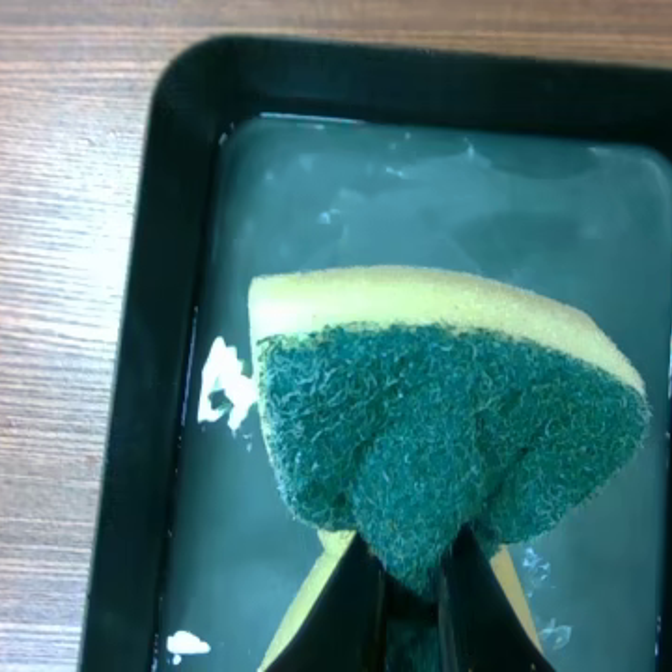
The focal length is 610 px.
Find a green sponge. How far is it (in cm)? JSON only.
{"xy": [456, 409], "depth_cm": 7.3}
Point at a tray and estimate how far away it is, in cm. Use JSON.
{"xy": [626, 133], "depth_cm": 21.3}
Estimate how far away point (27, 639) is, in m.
0.21
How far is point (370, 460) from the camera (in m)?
0.07
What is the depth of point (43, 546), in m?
0.21
